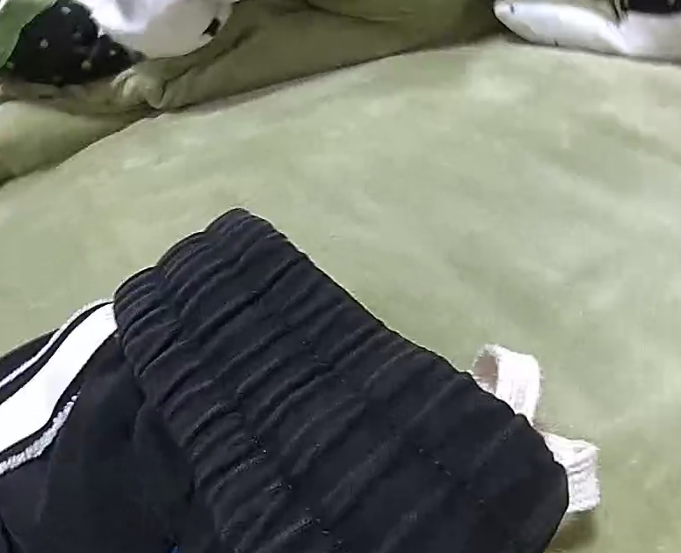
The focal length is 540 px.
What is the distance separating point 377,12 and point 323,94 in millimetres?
122

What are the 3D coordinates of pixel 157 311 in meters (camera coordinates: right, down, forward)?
(-0.044, 0.007, 0.126)

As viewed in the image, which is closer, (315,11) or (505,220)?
(505,220)

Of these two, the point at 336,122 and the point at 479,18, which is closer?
the point at 336,122

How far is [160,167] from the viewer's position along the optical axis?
40.5 cm

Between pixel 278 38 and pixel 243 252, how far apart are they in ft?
1.45

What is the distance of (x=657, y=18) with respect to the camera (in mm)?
374

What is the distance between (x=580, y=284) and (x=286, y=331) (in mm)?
130

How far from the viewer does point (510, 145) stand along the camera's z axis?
296mm

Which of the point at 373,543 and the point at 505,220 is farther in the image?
the point at 505,220

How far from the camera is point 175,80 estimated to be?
1.699ft

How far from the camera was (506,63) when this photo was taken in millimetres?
424

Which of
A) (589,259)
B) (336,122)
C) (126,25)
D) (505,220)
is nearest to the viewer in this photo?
(589,259)

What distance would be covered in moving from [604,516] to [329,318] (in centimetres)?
8.9

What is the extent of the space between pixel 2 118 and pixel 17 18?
11.8 cm

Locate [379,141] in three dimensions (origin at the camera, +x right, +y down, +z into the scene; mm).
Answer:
(24, -86, 335)

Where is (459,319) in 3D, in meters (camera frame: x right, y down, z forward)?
(0.043, 0.015, 0.194)

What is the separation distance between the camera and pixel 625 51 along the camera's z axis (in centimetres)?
40.4

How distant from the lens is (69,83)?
51.8cm

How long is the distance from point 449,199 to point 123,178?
0.27m

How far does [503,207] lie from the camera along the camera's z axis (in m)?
0.25

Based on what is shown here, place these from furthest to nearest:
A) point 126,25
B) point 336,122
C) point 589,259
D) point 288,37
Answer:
point 288,37
point 126,25
point 336,122
point 589,259

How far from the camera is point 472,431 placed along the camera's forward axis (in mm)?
92
